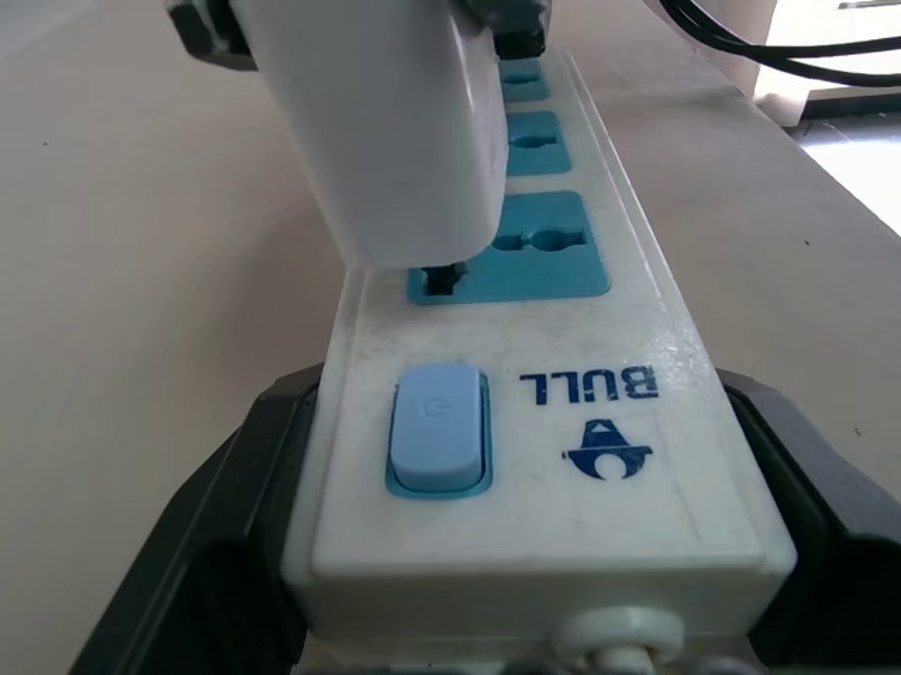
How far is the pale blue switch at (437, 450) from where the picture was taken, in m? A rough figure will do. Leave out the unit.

0.06

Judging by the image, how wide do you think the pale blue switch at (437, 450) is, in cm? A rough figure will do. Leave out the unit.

1

